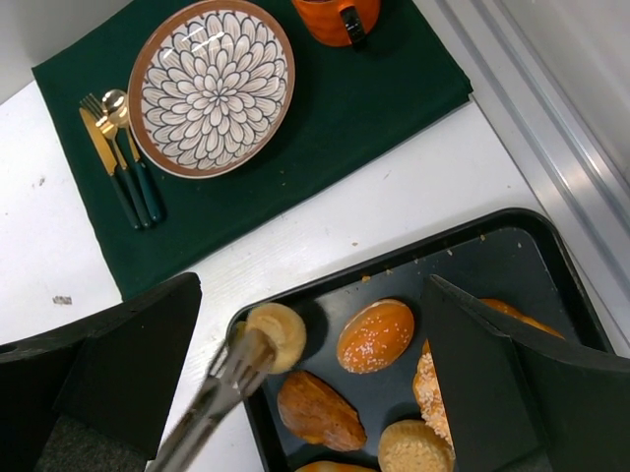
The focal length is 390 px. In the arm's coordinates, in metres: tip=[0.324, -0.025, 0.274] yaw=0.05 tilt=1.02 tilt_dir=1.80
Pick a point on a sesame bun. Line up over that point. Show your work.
Sesame bun: pixel (409, 446)
Where the gripper would land: (390, 281)
Error right in the image ≈ 0.019 m
Error up in the image ≈ -0.147 m
Image right, in the arm's axes = (cos(yaw), sin(yaw)) = (cos(0.05), sin(0.05)) = (0.999, 0.050)
Image up, in the arm's axes = (-sin(yaw), cos(yaw)) = (-0.050, 0.999)
Move = error right * image right + error up * image up = 0.019 * (0.999, 0.050) + (-0.147) * (-0.050, 0.999) = (0.026, -0.146) m
Goal = tip + move = (0.324, -0.025) + (0.026, -0.146) = (0.350, -0.171) m
Distance to move = sqrt(0.026^2 + (-0.146)^2) = 0.148 m
Lined up before moving (within 0.02 m)? 0.148 >= 0.02, so no
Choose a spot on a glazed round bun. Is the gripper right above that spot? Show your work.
Glazed round bun: pixel (377, 334)
Where the gripper would land: (390, 281)
Error right in the image ≈ -0.007 m
Error up in the image ≈ -0.049 m
Image right, in the arm's axes = (cos(yaw), sin(yaw)) = (cos(0.05), sin(0.05)) = (0.999, 0.050)
Image up, in the arm's axes = (-sin(yaw), cos(yaw)) = (-0.050, 0.999)
Move = error right * image right + error up * image up = -0.007 * (0.999, 0.050) + (-0.049) * (-0.050, 0.999) = (-0.005, -0.049) m
Goal = tip + move = (0.324, -0.025) + (-0.005, -0.049) = (0.319, -0.074) m
Distance to move = sqrt((-0.005)^2 + (-0.049)^2) = 0.049 m
Lined up (within 0.02 m)? 0.049 >= 0.02, so no
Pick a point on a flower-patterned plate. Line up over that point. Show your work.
Flower-patterned plate: pixel (213, 76)
Where the gripper would land: (390, 281)
Error right in the image ≈ -0.199 m
Error up in the image ≈ 0.238 m
Image right, in the arm's axes = (cos(yaw), sin(yaw)) = (cos(0.05), sin(0.05)) = (0.999, 0.050)
Image up, in the arm's axes = (-sin(yaw), cos(yaw)) = (-0.050, 0.999)
Move = error right * image right + error up * image up = -0.199 * (0.999, 0.050) + 0.238 * (-0.050, 0.999) = (-0.211, 0.228) m
Goal = tip + move = (0.324, -0.025) + (-0.211, 0.228) = (0.113, 0.203) m
Distance to move = sqrt((-0.211)^2 + 0.228^2) = 0.311 m
Lined up before moving (within 0.02 m)? 0.311 >= 0.02, so no
